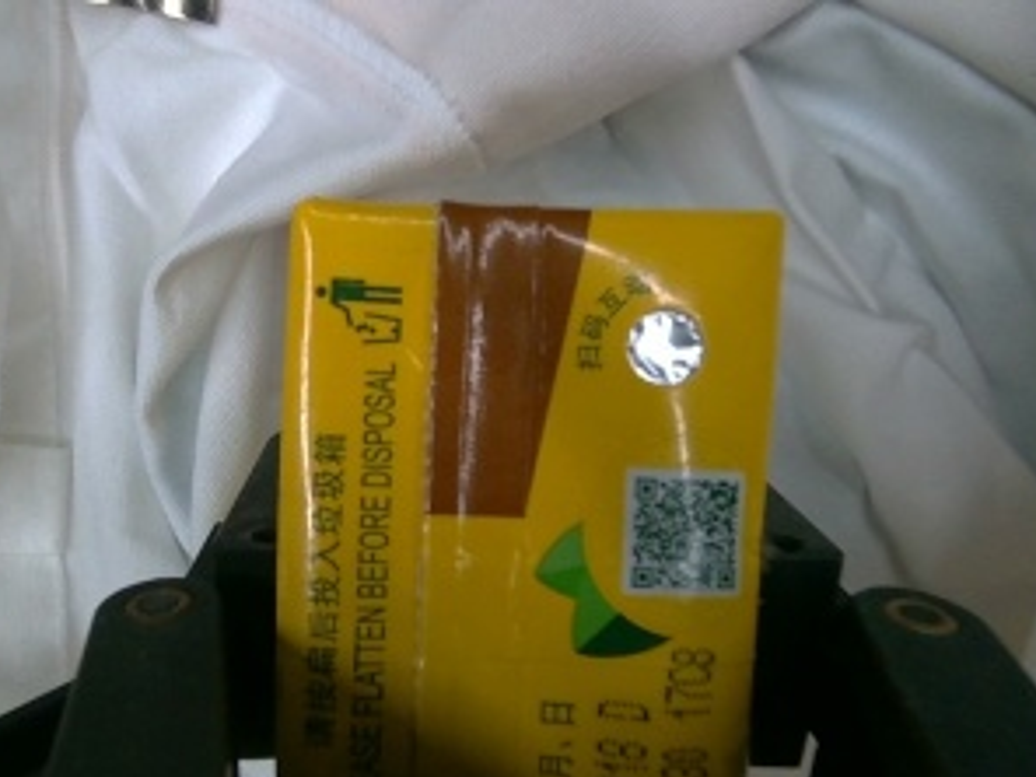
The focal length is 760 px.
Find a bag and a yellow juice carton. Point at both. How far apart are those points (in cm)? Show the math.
Bag: at (939, 127), depth ~ 14.9 cm
Yellow juice carton: at (533, 348), depth ~ 6.7 cm
Difference across the image ~ 10.7 cm
Depth difference = 14.9 - 6.7 = 8.2 cm
Straight-line distance = sqrt(difference across the image**2 + depth difference**2) = sqrt(10.7**2 + 8.2**2) = 13.5 cm
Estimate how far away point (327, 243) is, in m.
0.067
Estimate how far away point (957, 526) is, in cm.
15.9
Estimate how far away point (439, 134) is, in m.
0.128
